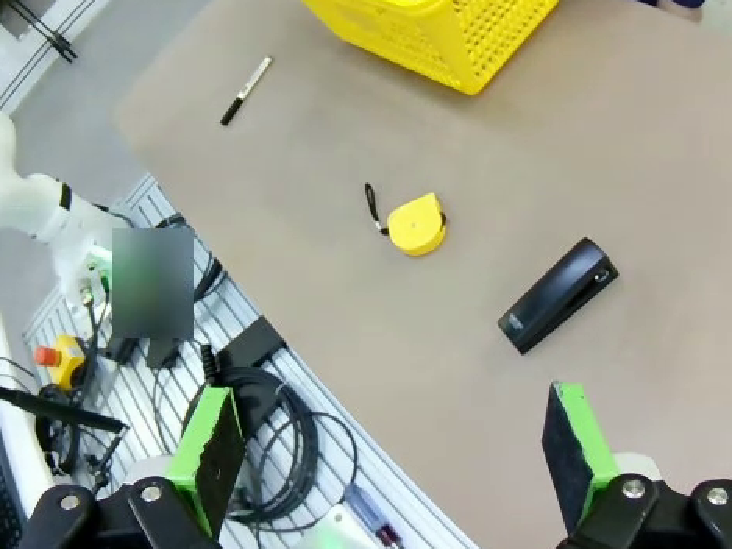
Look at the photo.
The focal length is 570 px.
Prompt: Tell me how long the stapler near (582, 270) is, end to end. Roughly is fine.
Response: ~11 centimetres

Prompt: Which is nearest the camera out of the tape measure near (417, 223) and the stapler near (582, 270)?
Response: the stapler

